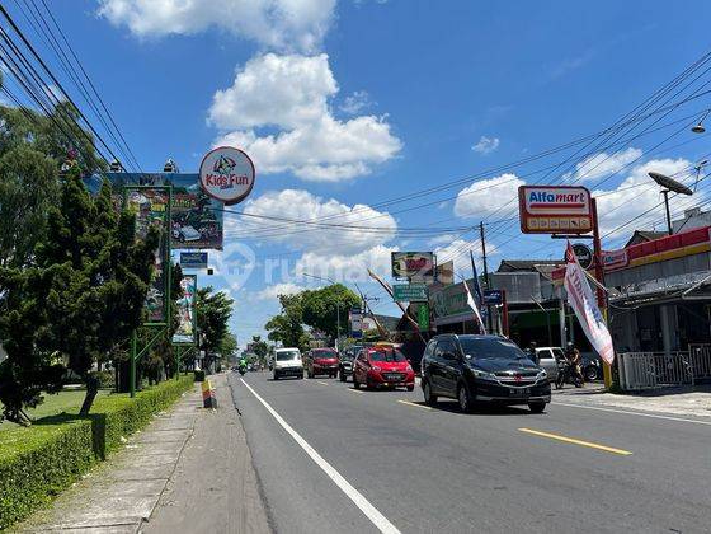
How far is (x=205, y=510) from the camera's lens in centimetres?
724

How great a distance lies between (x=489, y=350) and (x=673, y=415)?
4.30 meters

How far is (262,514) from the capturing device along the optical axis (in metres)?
6.98

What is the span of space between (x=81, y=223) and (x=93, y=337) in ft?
6.89

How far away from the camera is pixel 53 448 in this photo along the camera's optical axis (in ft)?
25.4

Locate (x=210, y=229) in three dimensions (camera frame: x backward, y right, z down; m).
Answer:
(-29.18, -6.35, -1.64)

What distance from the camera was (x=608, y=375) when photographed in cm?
2316

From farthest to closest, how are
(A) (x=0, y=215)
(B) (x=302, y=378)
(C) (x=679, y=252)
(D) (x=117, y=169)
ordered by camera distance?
(B) (x=302, y=378)
(A) (x=0, y=215)
(C) (x=679, y=252)
(D) (x=117, y=169)

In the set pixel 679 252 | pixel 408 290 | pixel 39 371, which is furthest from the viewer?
pixel 408 290

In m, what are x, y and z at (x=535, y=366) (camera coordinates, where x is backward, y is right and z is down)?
(-16.03, 4.25, 2.36)

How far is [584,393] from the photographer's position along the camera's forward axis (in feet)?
76.3

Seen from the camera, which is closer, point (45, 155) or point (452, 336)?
point (452, 336)

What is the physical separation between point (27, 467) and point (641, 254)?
26.3m

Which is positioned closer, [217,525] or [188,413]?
[217,525]

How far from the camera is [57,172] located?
35.6 m

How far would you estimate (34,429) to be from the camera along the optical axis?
28.3 ft

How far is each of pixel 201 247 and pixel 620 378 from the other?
17.4m

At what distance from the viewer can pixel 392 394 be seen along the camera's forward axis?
24.0m

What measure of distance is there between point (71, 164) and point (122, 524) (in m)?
8.16

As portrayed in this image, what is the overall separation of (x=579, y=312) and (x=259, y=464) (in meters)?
14.4

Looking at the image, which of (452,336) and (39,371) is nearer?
(39,371)

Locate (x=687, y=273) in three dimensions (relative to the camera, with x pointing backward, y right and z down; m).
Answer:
(-25.05, 12.21, 0.26)

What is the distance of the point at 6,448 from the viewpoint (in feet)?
22.6
